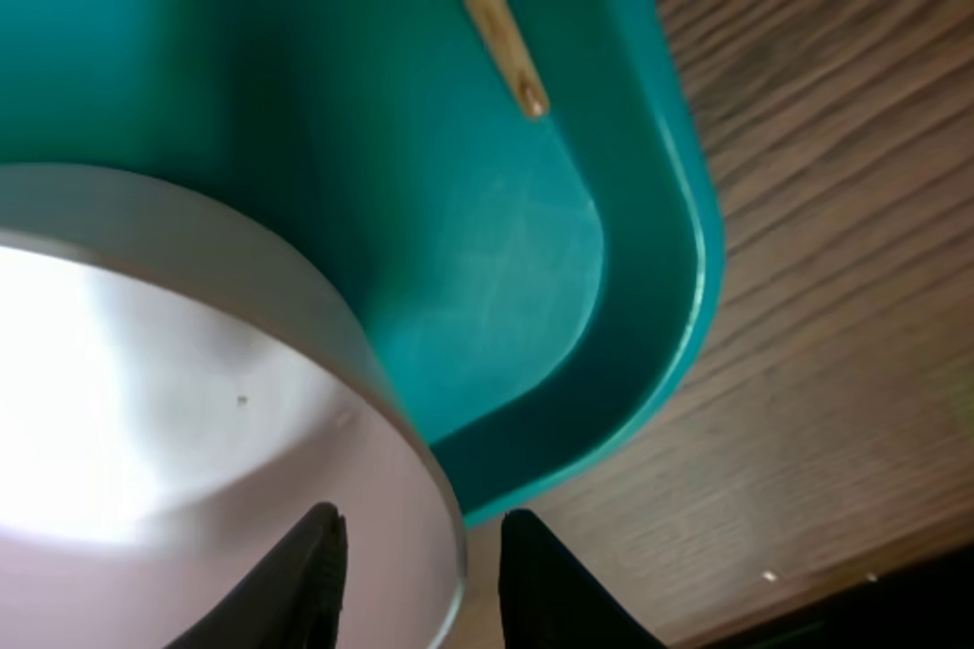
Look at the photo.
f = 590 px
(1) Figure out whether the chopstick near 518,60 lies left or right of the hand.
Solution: Right, I think.
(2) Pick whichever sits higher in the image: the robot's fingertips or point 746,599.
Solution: The robot's fingertips are higher in the image.
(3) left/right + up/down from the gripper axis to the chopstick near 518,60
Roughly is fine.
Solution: Move the gripper 0.01m to the right and 0.07m up.
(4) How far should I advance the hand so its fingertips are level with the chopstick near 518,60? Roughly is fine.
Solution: 0.03m along the approach axis.
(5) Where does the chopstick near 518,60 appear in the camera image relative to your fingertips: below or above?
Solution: In the camera image, the chopstick near 518,60 is above the fingertips.
